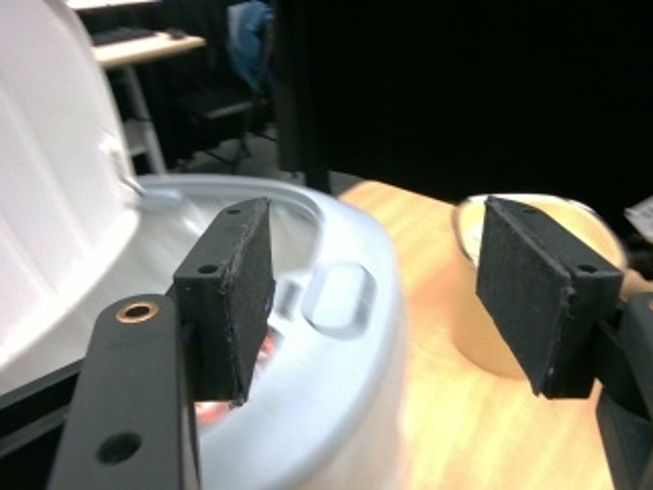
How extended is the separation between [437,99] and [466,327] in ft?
3.721

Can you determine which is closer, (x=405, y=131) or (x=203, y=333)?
(x=203, y=333)

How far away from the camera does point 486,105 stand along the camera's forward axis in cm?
128.2

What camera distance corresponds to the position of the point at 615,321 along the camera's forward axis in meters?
0.075

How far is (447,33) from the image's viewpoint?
128.4cm

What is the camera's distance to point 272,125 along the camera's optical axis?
7.521 ft

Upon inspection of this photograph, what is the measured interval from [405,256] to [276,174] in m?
1.808

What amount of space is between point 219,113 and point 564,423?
6.173 feet

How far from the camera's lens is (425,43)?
1.354 metres

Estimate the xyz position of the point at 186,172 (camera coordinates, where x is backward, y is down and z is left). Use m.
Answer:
(-2.413, -0.389, 0.746)

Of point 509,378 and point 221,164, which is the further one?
point 221,164

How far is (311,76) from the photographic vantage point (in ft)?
5.171

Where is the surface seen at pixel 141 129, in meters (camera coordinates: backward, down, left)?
(-2.048, -0.525, 0.836)

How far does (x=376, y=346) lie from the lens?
0.156 m

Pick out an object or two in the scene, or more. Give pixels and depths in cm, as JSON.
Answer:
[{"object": "raised lid", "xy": [7, 162], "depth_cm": 19.8}]

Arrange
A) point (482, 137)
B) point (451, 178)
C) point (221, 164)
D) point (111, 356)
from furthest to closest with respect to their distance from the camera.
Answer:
point (221, 164), point (451, 178), point (482, 137), point (111, 356)

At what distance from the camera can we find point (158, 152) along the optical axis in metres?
2.129

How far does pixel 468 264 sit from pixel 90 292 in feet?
0.963
